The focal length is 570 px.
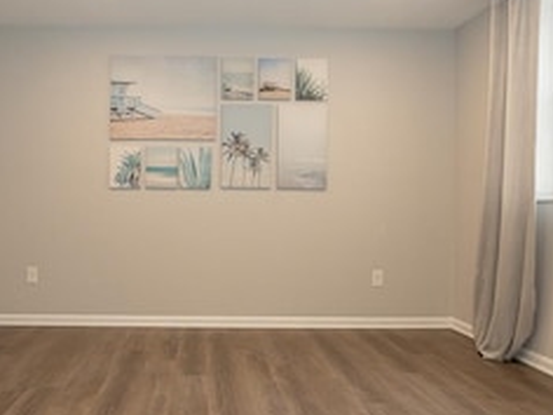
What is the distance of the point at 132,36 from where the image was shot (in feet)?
14.9

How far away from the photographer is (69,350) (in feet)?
12.1

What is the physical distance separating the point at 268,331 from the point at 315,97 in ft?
6.34

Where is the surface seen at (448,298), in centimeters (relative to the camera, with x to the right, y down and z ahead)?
(137, 77, 494)

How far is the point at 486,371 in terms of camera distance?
3614 millimetres

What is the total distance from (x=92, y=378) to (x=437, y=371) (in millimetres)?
2037

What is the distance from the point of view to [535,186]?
3.65m

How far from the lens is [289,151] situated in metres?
4.71

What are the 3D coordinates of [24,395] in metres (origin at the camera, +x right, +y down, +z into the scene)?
(-1.30, 0.96, 2.74)

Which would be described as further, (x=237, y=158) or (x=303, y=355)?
(x=237, y=158)

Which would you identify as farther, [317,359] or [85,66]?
[85,66]

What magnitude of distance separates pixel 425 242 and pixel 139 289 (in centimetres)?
239

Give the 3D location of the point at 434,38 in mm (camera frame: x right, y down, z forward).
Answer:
(1245, -1381, 4944)

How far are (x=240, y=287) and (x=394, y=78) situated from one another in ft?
7.01

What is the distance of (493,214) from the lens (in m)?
3.99

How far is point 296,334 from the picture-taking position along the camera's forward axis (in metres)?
4.49

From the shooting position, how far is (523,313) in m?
3.70

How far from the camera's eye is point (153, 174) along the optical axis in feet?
15.0

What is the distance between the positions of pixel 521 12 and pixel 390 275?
2150mm

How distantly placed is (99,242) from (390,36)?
293 centimetres

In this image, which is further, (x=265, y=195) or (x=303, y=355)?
(x=265, y=195)
